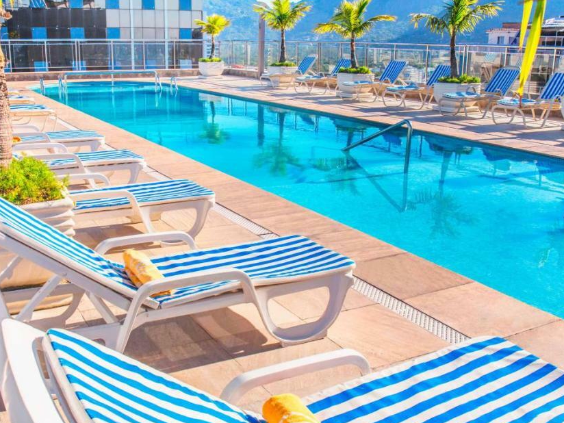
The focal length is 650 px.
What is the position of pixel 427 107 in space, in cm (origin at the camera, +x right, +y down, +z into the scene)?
(307, -219, 1417)

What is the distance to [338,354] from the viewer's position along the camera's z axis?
91.1 inches

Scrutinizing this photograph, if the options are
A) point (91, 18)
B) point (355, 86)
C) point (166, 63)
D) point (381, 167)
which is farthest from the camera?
point (91, 18)

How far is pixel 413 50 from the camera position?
15.8 metres

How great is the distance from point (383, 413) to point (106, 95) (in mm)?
17586

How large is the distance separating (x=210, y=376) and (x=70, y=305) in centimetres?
88

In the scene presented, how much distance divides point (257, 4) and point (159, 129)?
36.4 ft

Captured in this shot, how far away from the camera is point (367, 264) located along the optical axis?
4494 mm

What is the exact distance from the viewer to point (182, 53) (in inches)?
985

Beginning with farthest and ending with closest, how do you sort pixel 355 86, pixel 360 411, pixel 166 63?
pixel 166 63, pixel 355 86, pixel 360 411

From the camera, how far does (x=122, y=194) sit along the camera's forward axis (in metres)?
4.64

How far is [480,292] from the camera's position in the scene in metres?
4.07

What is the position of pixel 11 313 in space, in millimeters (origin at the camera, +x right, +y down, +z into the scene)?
(-1528, 575, 3575)

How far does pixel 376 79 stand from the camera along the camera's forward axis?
16.5m

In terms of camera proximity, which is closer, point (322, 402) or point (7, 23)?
point (322, 402)

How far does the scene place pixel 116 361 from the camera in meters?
1.86

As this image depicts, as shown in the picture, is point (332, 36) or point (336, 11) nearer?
point (336, 11)

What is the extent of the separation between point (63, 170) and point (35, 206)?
1.86 m

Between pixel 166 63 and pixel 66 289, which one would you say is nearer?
pixel 66 289

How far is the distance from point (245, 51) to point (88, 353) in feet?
73.4

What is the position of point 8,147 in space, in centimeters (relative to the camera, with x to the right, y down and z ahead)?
(-175, -41, 407)

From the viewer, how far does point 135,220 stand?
5.31 m

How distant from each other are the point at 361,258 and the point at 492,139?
6406 mm
